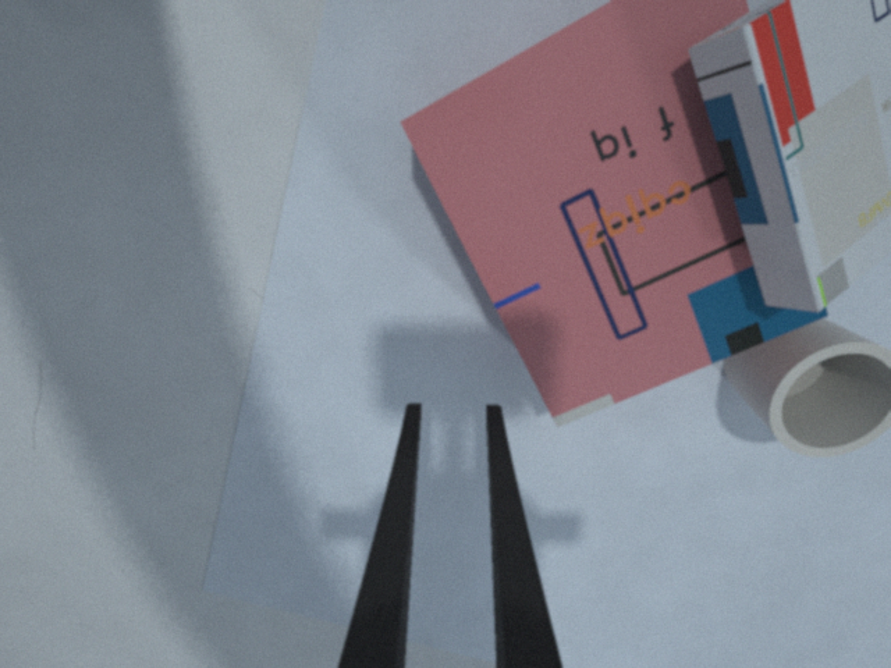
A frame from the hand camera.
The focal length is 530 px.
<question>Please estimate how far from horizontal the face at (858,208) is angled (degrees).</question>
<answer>25</answer>
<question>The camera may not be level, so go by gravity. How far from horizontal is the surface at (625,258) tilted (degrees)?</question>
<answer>0</answer>
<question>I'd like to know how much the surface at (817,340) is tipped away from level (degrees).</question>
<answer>88</answer>
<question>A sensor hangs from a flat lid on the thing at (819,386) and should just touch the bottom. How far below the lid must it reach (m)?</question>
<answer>0.034</answer>
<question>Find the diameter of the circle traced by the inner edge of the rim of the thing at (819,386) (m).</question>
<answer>0.039</answer>
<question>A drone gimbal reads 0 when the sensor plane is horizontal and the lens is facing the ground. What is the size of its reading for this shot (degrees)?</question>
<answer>23</answer>
